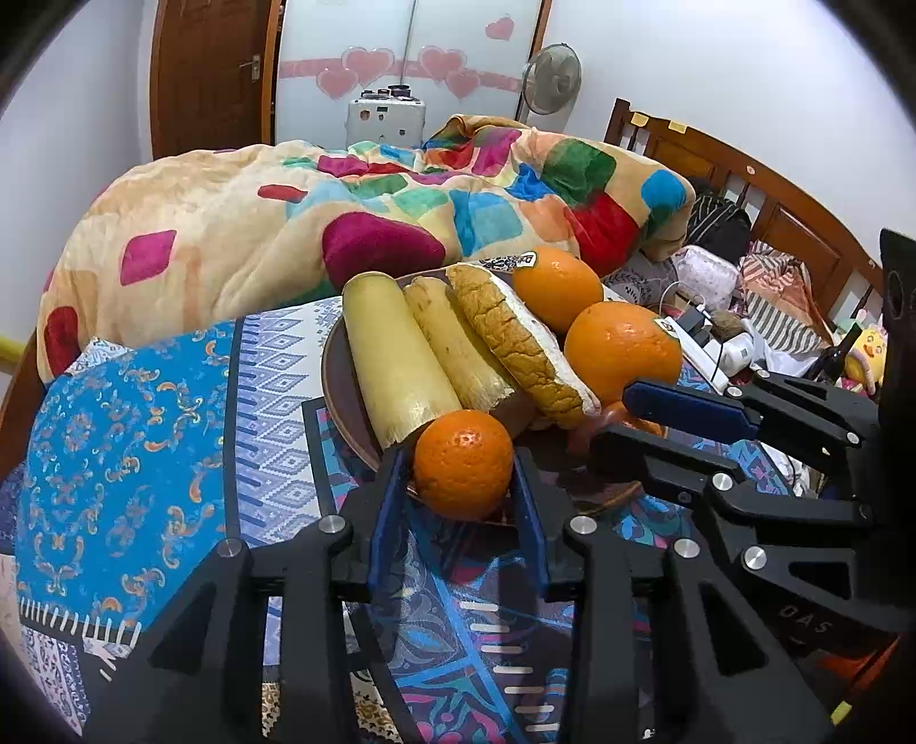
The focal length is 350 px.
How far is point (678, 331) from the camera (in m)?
0.580
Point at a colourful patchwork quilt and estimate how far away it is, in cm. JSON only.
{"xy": [198, 238], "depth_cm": 33.7}
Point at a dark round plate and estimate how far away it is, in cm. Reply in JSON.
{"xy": [558, 466], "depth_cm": 15.7}
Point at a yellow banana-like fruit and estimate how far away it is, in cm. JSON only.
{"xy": [405, 388], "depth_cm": 13.0}
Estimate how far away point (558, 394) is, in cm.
13.7
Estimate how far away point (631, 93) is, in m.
1.105
